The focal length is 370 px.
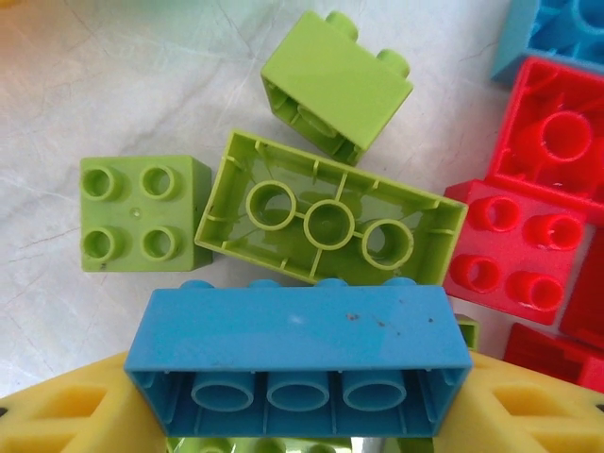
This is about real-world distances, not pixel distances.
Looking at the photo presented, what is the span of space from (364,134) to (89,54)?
0.097 metres

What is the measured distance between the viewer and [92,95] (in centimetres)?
12.0

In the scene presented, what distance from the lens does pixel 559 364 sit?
0.094 meters

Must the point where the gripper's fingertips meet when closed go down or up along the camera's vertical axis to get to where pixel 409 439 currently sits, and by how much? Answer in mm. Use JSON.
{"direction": "down", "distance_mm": 26}

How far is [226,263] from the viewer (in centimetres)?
11.8

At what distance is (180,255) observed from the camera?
99mm

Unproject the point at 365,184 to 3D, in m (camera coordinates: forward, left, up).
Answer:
(0.108, -0.020, 0.013)

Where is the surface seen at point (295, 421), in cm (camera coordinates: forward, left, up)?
(8.1, 0.0, -4.2)

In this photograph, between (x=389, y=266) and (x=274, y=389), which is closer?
(x=274, y=389)

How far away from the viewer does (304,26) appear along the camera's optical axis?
0.086 metres

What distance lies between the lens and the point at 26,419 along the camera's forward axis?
60 millimetres

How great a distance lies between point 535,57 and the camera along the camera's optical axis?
0.093 meters

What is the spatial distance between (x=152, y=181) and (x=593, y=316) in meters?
0.129

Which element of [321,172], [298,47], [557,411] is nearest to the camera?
[557,411]

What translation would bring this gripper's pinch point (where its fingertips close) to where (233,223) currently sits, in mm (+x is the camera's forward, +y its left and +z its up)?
(24, 21, 37)

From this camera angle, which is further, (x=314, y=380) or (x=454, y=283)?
(x=454, y=283)

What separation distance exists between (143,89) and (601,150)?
13.2 centimetres

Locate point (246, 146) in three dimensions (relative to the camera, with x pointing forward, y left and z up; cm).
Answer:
(10.7, 1.4, 2.3)

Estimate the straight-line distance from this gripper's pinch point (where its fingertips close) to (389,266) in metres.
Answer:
0.035

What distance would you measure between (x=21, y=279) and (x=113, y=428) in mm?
84

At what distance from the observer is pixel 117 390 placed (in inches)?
2.69

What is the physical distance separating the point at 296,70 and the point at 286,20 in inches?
1.74

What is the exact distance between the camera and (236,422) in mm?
81

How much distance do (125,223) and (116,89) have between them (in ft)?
0.163

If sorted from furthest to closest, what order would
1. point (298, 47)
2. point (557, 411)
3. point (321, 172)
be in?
point (321, 172) > point (298, 47) > point (557, 411)

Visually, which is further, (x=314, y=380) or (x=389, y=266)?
(x=389, y=266)

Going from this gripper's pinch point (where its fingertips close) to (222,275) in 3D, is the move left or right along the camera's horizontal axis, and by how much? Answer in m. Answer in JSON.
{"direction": "left", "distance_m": 0.024}
